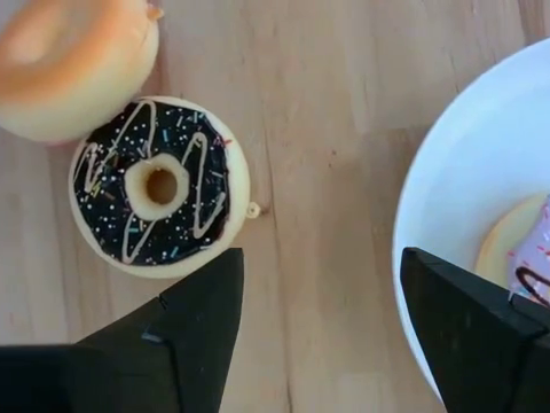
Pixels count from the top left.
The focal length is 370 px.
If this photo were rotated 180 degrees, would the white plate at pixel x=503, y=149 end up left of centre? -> Yes.
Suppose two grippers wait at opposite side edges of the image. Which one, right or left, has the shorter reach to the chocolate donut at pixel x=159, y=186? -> Left.
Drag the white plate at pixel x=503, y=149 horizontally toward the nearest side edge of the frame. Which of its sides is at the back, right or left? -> Left.
